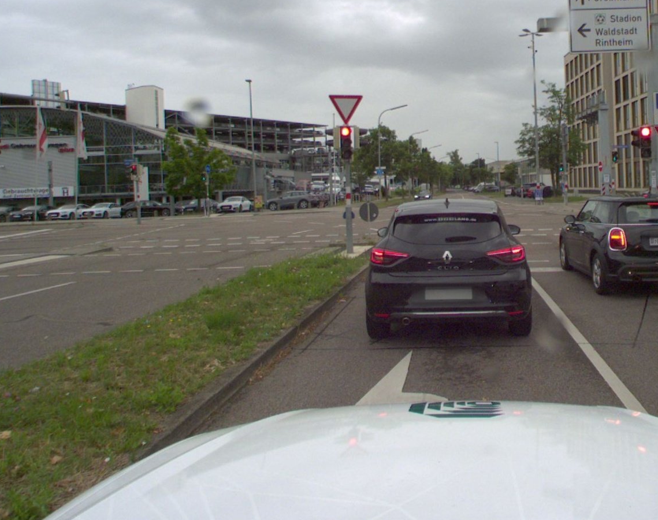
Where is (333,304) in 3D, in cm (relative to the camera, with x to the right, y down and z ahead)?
(12, 57, 777)

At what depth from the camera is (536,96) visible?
4250 centimetres

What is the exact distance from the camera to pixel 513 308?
531 cm

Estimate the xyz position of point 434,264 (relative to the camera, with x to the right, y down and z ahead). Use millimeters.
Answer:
(1044, 51, 5395)

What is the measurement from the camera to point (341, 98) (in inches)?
538

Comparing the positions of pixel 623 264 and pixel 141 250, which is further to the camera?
pixel 141 250

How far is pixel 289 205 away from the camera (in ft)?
172

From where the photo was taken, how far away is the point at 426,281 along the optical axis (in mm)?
5425

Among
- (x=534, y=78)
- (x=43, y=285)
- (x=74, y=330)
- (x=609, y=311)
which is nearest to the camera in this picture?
(x=609, y=311)

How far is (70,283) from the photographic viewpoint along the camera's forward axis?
11743 mm

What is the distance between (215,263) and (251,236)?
780 centimetres

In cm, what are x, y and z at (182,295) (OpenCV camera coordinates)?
(-214, 49, 946)

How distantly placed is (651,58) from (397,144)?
43680mm

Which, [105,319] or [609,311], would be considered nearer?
[609,311]

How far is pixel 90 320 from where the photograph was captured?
310 inches

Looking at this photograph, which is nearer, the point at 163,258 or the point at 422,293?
the point at 422,293

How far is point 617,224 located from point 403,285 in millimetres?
3667

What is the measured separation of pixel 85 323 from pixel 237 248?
32.3ft

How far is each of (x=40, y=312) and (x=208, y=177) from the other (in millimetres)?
35193

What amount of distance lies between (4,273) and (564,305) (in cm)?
1239

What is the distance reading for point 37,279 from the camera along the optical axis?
1273 centimetres

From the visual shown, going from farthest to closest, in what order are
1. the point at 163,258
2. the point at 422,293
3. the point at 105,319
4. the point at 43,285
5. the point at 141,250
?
1. the point at 141,250
2. the point at 163,258
3. the point at 43,285
4. the point at 105,319
5. the point at 422,293

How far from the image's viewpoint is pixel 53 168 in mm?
66847
